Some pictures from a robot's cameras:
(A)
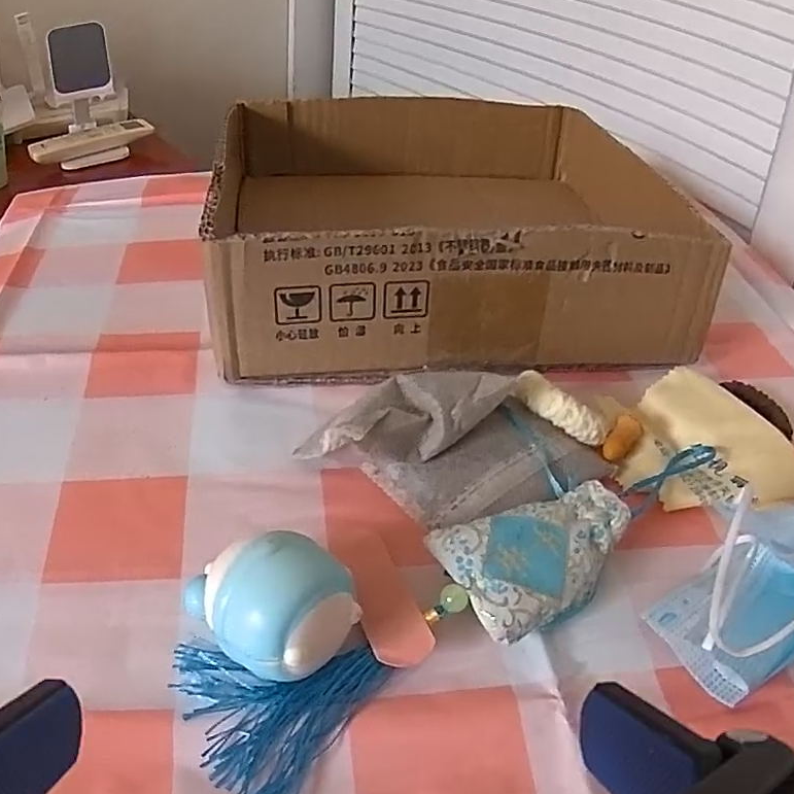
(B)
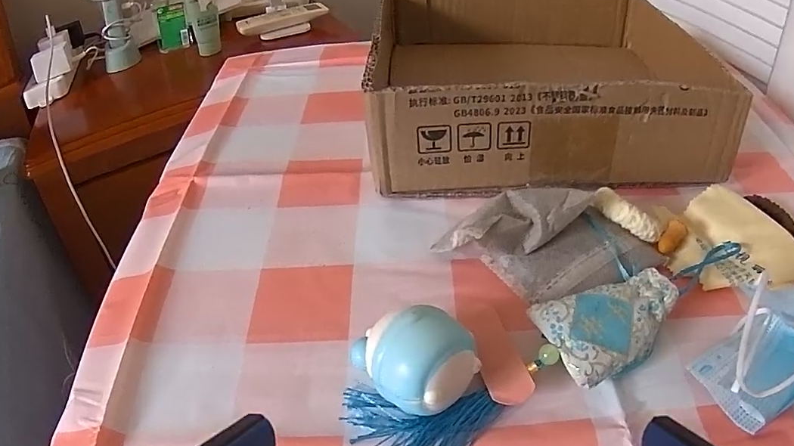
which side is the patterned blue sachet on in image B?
Right.
